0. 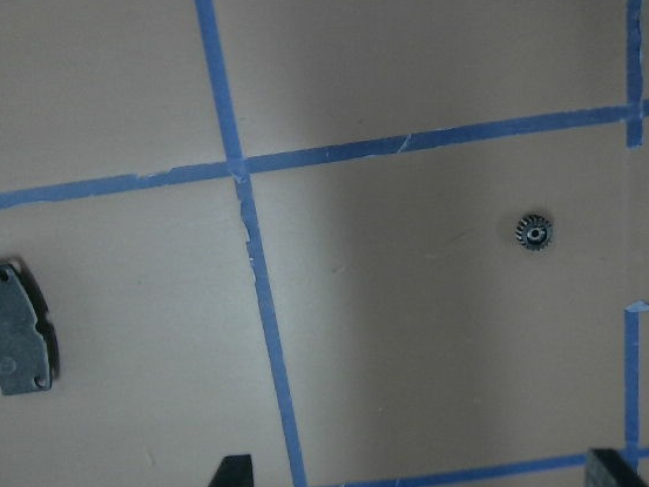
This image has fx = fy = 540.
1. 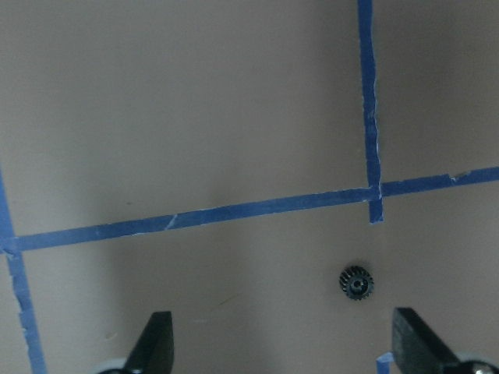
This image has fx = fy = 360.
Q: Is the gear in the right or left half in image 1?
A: right
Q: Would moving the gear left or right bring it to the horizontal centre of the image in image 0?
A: left
